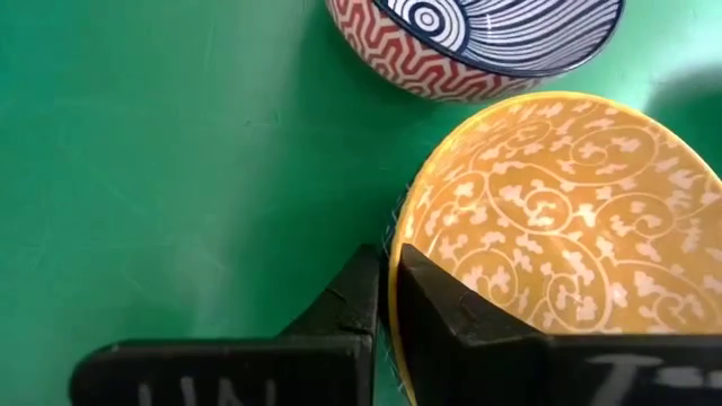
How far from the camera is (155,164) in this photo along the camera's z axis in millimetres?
132

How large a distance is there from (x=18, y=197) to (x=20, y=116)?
0.092 ft

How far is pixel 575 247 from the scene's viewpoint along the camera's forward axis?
0.485 ft

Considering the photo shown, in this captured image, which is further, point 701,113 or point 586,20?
point 701,113

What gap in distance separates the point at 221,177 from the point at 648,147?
0.499 ft

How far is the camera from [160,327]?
0.399ft

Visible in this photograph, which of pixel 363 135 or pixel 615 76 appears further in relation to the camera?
pixel 615 76

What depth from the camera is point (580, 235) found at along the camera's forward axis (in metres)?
0.148

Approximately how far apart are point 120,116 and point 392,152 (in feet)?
0.341

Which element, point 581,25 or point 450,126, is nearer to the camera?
point 581,25

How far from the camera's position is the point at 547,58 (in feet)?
0.434

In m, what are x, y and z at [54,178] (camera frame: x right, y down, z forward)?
(-0.101, -0.008, 0.122)

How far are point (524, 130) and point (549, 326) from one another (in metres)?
0.077

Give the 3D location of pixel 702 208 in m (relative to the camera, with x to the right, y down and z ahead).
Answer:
(0.118, 0.002, 0.126)

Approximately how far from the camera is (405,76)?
119 mm

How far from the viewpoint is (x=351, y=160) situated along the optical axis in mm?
153

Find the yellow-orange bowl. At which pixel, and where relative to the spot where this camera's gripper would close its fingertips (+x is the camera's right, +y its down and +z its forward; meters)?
(553,220), offset (0.068, -0.012, 0.039)

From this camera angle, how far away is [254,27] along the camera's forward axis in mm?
153
